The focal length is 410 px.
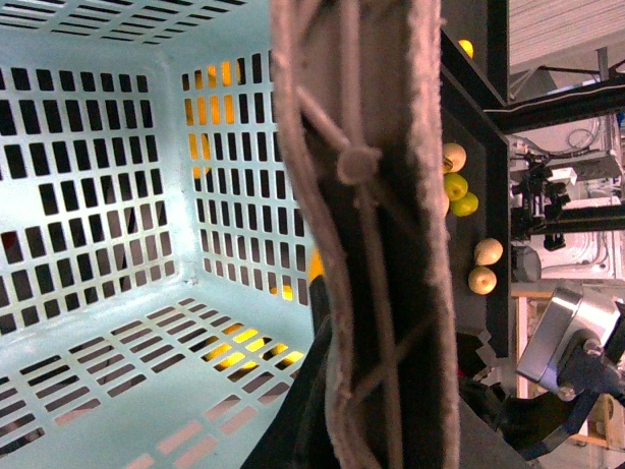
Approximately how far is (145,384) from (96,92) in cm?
20.2

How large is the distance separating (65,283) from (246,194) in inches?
5.75

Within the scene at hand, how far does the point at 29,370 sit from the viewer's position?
269mm

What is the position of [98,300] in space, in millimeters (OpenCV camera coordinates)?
(-163, 50, 307)

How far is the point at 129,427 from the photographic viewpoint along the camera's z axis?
229mm

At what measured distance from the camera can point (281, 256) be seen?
0.30 meters

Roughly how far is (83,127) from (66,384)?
0.562 ft

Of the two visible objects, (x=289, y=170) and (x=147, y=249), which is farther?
(x=147, y=249)

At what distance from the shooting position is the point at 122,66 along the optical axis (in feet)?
0.95

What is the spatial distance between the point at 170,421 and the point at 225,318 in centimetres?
10.5

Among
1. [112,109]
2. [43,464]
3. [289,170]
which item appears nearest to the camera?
[289,170]

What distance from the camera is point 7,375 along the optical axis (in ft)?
0.86

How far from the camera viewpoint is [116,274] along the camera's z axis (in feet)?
1.02

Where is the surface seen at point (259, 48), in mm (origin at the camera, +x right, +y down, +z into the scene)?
(-35, -122, 267)

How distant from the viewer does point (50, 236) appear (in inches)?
10.91

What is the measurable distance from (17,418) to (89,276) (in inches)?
4.08

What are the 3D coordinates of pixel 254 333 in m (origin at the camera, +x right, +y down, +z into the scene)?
(-0.045, 0.077, 0.317)

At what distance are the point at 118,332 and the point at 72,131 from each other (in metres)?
0.15

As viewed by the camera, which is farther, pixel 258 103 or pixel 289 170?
pixel 258 103

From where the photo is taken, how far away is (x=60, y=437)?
0.728 feet

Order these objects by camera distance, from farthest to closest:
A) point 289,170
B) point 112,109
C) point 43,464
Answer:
1. point 112,109
2. point 43,464
3. point 289,170

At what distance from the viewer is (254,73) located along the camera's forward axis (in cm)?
27.4
